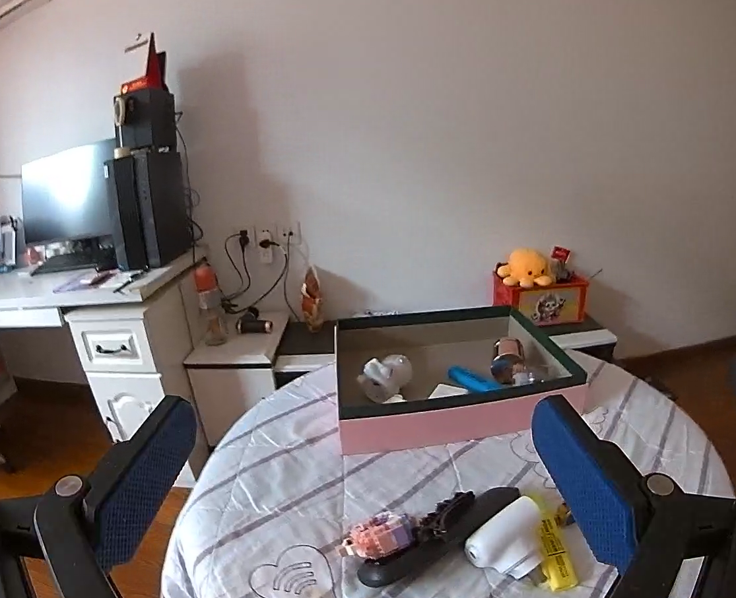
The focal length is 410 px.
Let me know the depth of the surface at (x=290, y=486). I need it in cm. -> 35.3
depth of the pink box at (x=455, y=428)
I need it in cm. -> 40.4
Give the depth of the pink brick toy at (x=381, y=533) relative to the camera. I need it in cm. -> 26.0
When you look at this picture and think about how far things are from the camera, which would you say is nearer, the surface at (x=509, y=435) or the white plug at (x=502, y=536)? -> white plug at (x=502, y=536)
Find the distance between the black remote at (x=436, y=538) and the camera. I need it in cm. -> 25.9
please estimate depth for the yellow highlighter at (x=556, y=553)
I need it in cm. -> 24.3
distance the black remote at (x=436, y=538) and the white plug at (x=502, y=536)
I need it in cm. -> 4.8
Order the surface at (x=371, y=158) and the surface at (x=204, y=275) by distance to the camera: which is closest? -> surface at (x=204, y=275)
